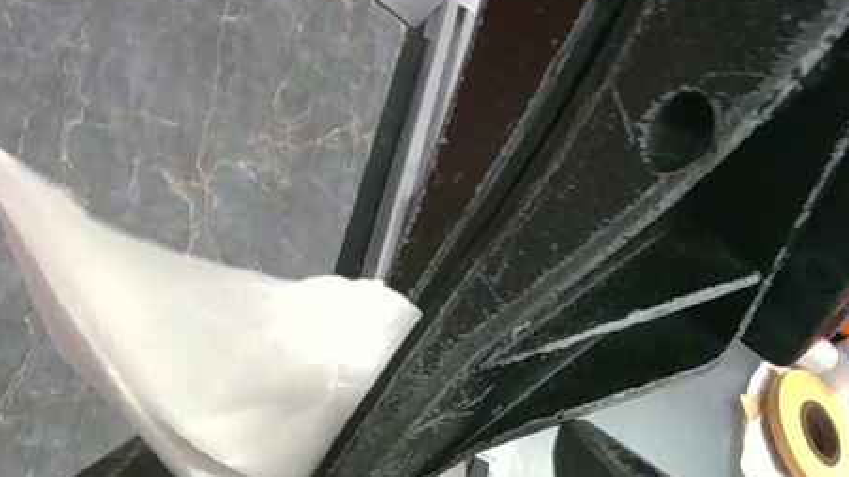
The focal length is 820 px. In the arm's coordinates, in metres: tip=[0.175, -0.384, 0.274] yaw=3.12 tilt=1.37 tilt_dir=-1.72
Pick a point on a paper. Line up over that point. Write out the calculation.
Paper: at (231, 353)
Spot straight below the gripper: (371, 437)
Gap right in the image ~ -0.036 m
Gap up in the image ~ -0.001 m
Image right, in the arm's axes = (cos(yaw), sin(yaw)) = (cos(3.12), sin(3.12)) = (-1.000, 0.022)
Image up, in the arm's axes = (-sin(yaw), cos(yaw)) = (-0.022, -1.000)
Move = gap right * image right + gap up * image up = -0.036 * (-1.000, 0.022) + (-0.001) * (-0.022, -1.000) = (0.036, 0.000) m
Target = tip + move = (0.175, -0.384) + (0.036, 0.000) = (0.211, -0.384) m
Distance to move = sqrt(0.036**2 + 0.000**2) = 0.036 m
Lined up before the move (within 0.02 m)? 0.036 >= 0.02, so no
